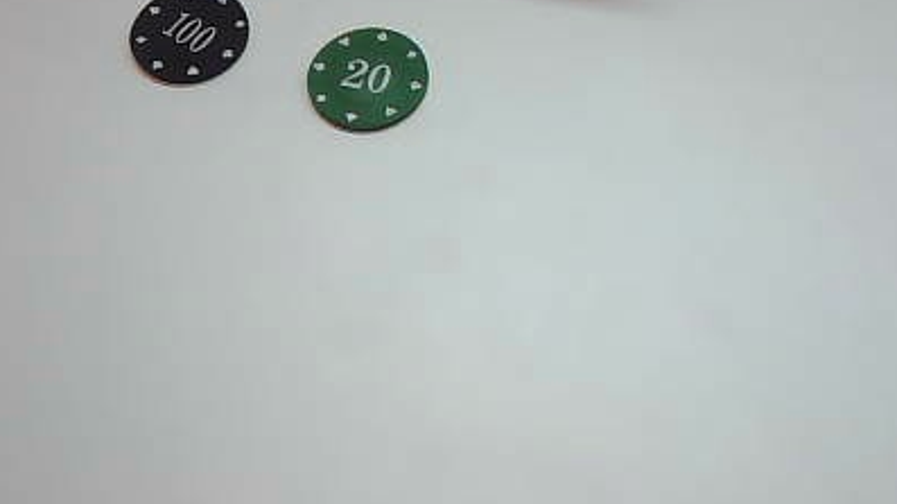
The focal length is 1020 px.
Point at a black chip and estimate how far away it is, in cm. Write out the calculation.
Location: (190, 35)
Edge pixels: (129, 47), (247, 23)
Size in pixels = √((247 - 129)² + (47 - 23)²) = 120 px
Physical size ≈ 3.9 cm
Distance = focal length · physical size / size in pixels = 1020 · 3.9 / 120 = 33.1 cm
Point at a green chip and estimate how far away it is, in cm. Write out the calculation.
Location: (369, 80)
Edge pixels: (306, 80), (430, 80)
Size in pixels = 430 - 306 = 124 px
Physical size ≈ 4.0 cm
Distance = focal length · physical size / size in pixels = 1020 · 4.0 / 124 = 32.9 cm
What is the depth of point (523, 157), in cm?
31.2
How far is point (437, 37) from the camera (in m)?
0.332
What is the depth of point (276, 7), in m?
0.341
